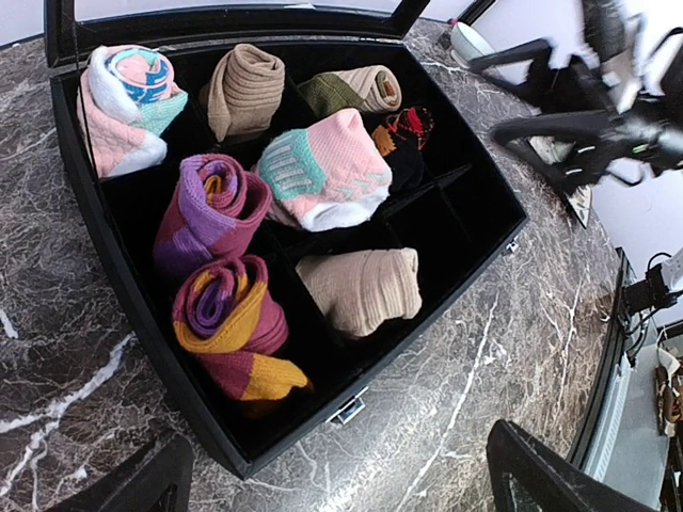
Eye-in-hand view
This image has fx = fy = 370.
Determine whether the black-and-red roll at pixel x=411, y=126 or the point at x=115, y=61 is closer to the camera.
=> the point at x=115, y=61
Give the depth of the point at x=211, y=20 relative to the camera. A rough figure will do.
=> 0.21 meters
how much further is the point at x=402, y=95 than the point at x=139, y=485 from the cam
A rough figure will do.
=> 0.30 meters
